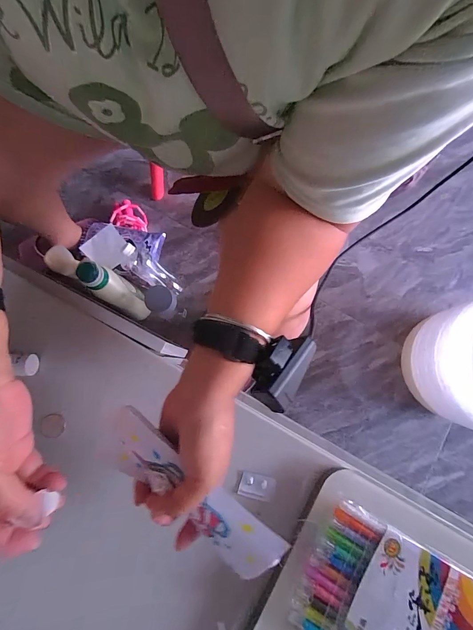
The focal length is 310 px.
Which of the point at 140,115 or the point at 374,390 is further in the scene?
the point at 374,390

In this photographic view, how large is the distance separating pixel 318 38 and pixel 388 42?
1.26 inches

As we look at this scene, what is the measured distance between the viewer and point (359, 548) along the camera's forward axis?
28.7 cm

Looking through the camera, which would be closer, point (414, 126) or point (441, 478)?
point (414, 126)

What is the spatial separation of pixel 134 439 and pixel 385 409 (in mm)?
660

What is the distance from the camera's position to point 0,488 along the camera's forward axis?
19.8 centimetres

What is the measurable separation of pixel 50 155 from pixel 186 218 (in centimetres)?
40.4

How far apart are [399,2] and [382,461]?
0.785 m

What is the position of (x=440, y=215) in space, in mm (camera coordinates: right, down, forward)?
(530, -258, 798)

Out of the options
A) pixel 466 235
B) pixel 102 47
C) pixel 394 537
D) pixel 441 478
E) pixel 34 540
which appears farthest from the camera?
pixel 466 235

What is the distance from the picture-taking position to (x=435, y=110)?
15.8cm

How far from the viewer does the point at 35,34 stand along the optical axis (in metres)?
0.194

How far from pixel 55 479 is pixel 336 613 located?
0.892 feet

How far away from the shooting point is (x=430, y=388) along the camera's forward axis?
23.83 inches

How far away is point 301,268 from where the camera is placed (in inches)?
10.44

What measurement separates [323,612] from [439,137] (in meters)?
0.383

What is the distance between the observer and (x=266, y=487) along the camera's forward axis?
32.4 centimetres

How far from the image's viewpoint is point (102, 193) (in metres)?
0.779

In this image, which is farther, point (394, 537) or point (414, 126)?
point (394, 537)

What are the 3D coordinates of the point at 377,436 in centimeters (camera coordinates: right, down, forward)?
(32.8, 28.4, 71.7)

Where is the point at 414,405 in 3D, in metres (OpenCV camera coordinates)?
(0.422, 0.215, 0.728)

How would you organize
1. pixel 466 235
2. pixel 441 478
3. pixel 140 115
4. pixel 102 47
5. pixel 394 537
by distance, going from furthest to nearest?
pixel 466 235
pixel 441 478
pixel 394 537
pixel 140 115
pixel 102 47

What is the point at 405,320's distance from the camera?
0.755m
